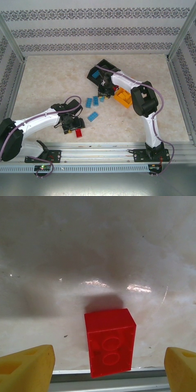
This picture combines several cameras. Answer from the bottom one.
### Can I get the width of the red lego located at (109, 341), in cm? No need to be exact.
About 3 centimeters across.

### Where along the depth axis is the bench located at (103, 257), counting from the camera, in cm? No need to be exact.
I'd estimate 10 centimeters.

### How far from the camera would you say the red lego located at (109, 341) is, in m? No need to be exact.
Looks like 0.11 meters.

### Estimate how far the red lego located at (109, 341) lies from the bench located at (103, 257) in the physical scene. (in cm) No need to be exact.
I'd say 5 centimeters.

